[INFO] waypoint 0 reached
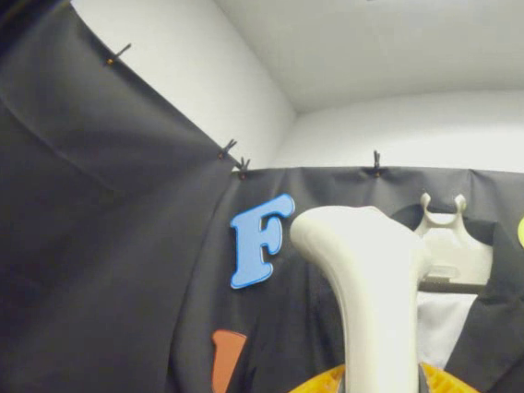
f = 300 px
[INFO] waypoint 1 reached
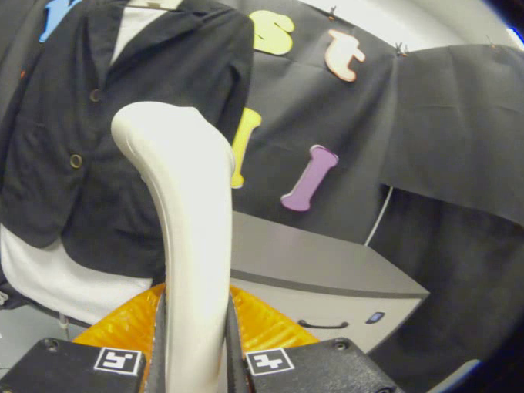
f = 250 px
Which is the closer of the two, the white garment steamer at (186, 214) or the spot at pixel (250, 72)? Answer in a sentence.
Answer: The white garment steamer at (186, 214) sits closer.
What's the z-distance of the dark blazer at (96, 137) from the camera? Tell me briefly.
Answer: Approximately 31 centimetres.
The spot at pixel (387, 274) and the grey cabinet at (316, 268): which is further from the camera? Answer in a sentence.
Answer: My answer is the spot at pixel (387, 274).
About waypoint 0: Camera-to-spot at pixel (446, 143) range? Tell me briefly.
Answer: Roughly 125 centimetres from the viewpoint.
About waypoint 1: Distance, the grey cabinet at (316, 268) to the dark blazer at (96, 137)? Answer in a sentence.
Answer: It's about 47 centimetres.
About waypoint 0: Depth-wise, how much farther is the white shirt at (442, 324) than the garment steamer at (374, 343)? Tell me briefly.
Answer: Just about 10 centimetres.
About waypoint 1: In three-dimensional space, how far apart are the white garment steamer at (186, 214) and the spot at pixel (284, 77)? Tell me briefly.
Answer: Around 91 centimetres.
